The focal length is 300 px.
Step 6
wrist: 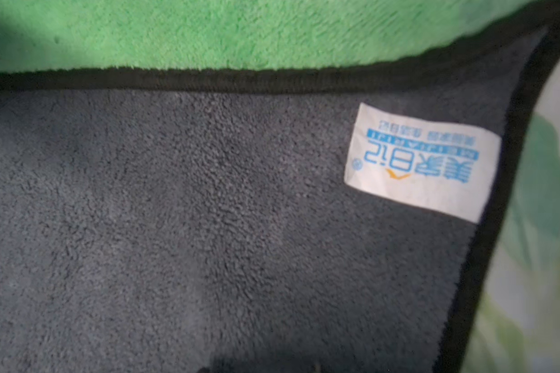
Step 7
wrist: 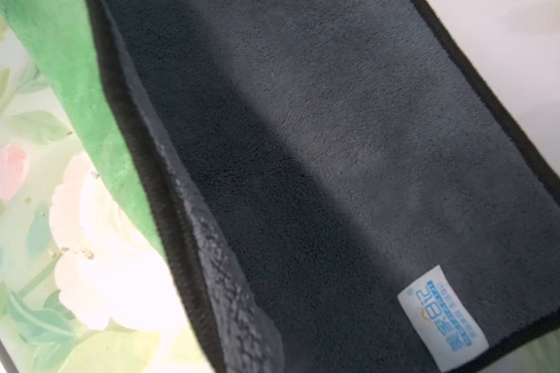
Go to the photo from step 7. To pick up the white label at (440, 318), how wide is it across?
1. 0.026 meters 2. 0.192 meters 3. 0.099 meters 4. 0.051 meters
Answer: 1.
